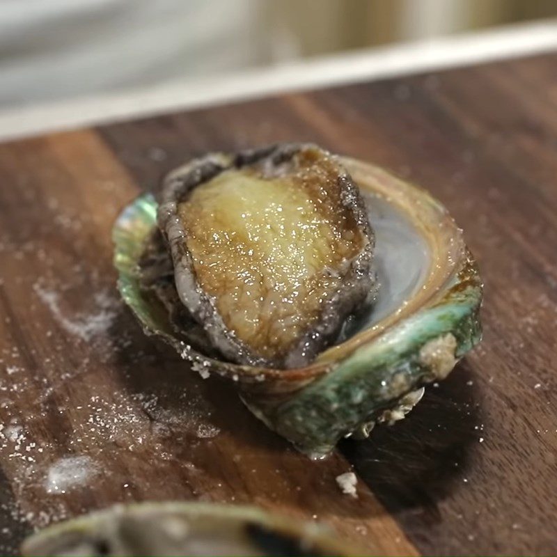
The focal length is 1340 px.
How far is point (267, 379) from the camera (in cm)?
30.1
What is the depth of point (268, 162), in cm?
35.6
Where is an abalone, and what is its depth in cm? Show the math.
Position in the image: (364, 337)
Opposite edges: (127, 303), (478, 320)
Apparent span = √((478 − 127)² + (320 − 303)²) = 351 px
Real span ≈ 8.2 cm
Distance from the camera = focal length × real span / apparent span = 1340 × 8.2 / 351 = 31.3 cm
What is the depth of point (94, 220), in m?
0.410
